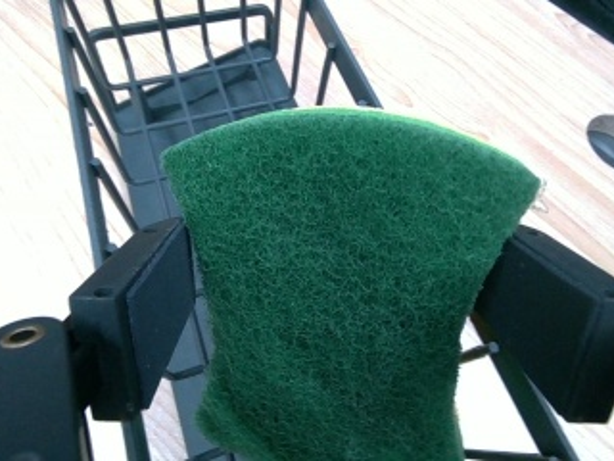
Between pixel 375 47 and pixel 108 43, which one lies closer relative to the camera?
pixel 108 43

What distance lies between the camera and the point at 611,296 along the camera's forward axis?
66mm

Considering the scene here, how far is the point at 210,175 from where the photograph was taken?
0.085 m

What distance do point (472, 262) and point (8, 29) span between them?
0.316m

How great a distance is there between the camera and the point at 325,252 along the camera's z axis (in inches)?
3.31

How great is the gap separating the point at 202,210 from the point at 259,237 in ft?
0.044

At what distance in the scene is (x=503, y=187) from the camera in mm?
81

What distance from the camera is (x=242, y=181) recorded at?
84 millimetres

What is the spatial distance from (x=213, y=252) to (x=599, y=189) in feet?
0.870

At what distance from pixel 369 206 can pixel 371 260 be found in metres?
0.011

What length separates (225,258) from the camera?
0.087 metres

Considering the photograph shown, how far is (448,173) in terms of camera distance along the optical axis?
0.081 metres

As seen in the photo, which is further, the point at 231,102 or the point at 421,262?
the point at 231,102

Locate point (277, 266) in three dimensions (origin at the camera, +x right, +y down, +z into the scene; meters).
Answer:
(-0.006, 0.007, 0.085)

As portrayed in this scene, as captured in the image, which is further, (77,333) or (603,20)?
(603,20)

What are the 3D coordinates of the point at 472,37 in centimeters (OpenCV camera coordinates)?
(12.2, -14.2, 30.8)

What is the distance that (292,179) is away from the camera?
8.3 cm
